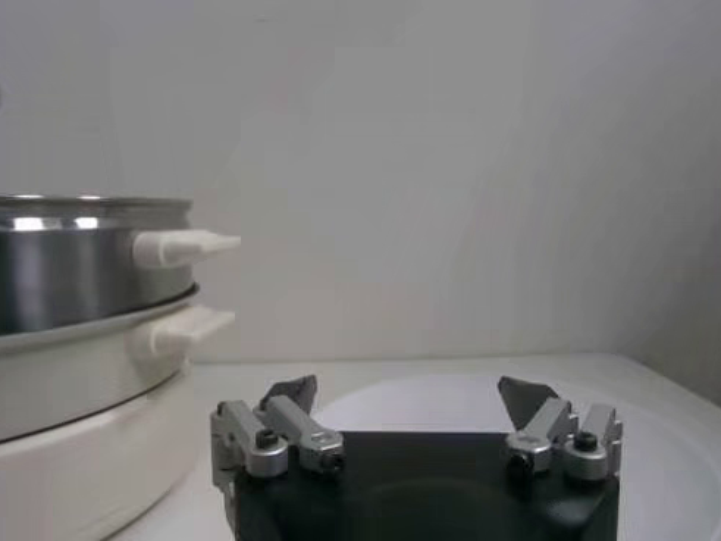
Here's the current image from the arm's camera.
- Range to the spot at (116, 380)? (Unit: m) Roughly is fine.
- 0.31 m from the camera.
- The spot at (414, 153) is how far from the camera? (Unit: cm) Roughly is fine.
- The depth is 65 cm.
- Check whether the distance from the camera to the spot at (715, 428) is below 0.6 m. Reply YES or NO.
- YES
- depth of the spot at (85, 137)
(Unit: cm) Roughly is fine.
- I'd say 66 cm.
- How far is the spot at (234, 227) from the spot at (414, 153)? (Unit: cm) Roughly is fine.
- That's roughly 26 cm.
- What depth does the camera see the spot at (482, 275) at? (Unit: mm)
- I'd say 671 mm.
